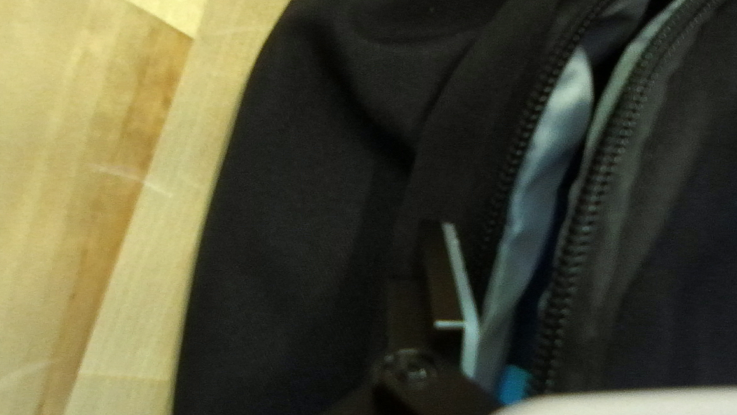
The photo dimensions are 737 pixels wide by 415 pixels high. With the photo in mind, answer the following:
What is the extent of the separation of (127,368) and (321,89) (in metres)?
0.096

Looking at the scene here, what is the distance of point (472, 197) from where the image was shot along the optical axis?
15.4cm

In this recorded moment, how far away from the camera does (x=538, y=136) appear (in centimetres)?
15.1

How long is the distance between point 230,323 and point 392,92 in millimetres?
80

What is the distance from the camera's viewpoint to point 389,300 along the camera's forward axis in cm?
12.8

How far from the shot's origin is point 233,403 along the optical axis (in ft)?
0.632

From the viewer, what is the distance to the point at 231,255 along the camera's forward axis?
0.192 meters

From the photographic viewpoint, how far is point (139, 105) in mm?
174

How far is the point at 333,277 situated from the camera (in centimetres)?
19.1

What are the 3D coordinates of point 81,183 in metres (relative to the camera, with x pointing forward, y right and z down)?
(0.166, -0.071, -0.006)

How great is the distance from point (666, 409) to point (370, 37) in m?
0.142

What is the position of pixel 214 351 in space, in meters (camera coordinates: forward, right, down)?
(0.193, -0.045, 0.042)

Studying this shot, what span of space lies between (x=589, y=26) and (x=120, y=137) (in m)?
0.117

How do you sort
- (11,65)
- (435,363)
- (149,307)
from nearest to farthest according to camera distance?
(435,363)
(11,65)
(149,307)

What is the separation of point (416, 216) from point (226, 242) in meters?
0.061

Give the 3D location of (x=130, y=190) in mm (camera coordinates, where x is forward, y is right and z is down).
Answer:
(176, -62, -4)

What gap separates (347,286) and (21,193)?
0.281ft

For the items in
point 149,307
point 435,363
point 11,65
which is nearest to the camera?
point 435,363

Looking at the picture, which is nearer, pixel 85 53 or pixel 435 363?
pixel 435 363

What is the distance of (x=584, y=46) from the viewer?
0.158 meters

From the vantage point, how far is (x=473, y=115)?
16.3 cm

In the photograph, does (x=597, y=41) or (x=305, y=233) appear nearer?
(x=597, y=41)
